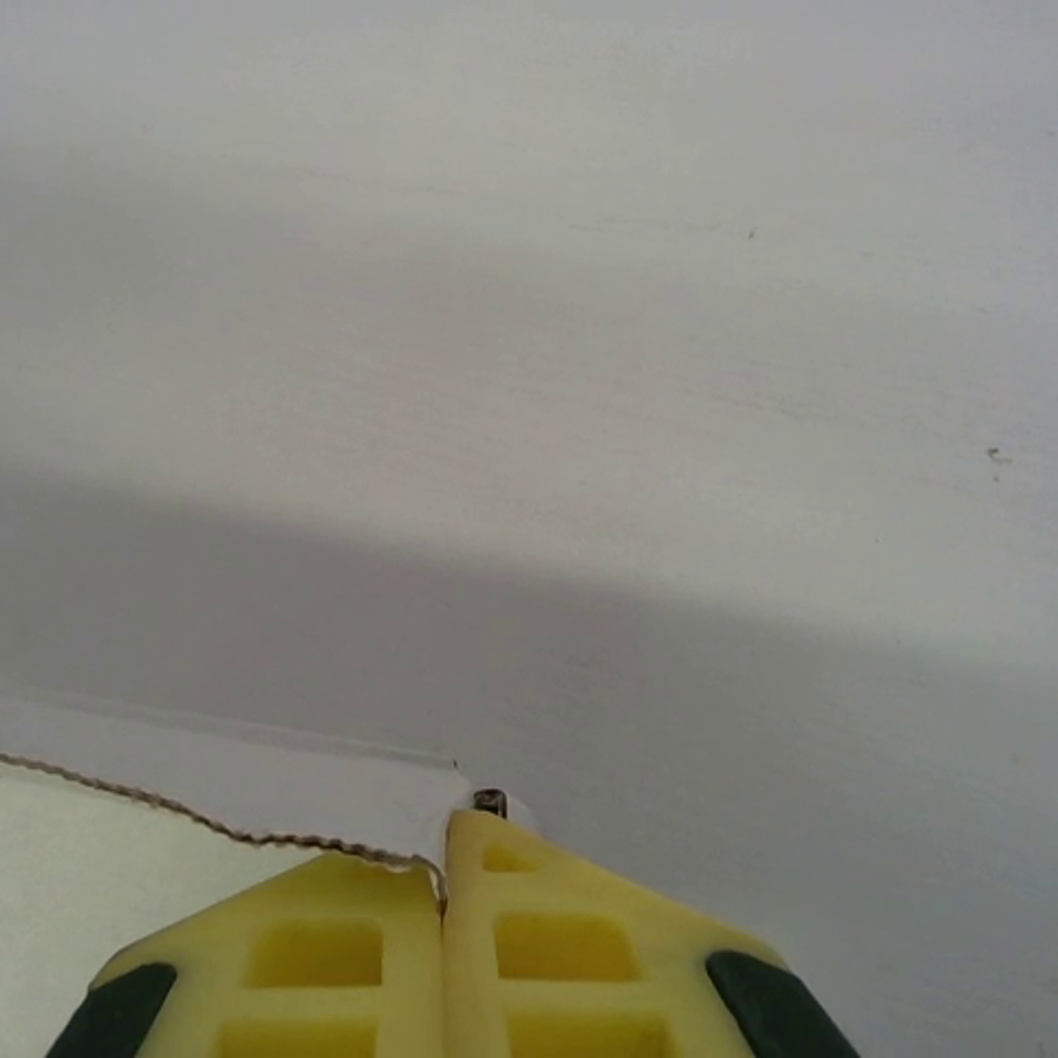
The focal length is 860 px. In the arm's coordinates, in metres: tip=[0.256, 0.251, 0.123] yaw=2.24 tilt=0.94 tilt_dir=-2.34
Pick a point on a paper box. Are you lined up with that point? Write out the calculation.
Paper box: pixel (45, 849)
Spot straight below the gripper: (430, 856)
Offset right in the image: about -0.116 m
Offset up in the image: about 0.016 m
Image right, in the arm's axes = (cos(yaw), sin(yaw)) = (cos(2.24), sin(2.24)) = (-0.620, 0.784)
Image up, in the arm's axes = (-sin(yaw), cos(yaw)) = (-0.784, -0.620)
Move = offset right * image right + offset up * image up = -0.116 * (-0.620, 0.784) + 0.016 * (-0.784, -0.620) = (0.059, -0.101) m
Goal = tip + move = (0.256, 0.251) + (0.059, -0.101) = (0.315, 0.150) m
Distance to move = sqrt(0.059^2 + (-0.101)^2) = 0.117 m
Lined up (within 0.02 m)? 0.117 >= 0.02, so no
